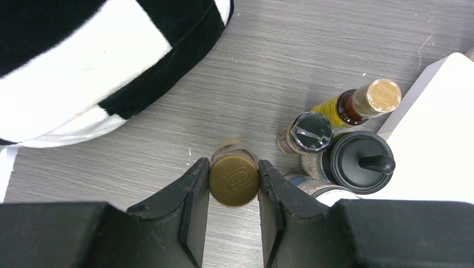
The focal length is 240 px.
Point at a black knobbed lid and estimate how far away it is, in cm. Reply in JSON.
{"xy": [358, 157], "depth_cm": 22.7}
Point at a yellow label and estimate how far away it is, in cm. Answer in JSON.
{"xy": [326, 108], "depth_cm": 26.3}
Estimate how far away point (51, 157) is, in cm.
33.9
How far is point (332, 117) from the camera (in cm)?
25.3
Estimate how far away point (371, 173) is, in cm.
22.5
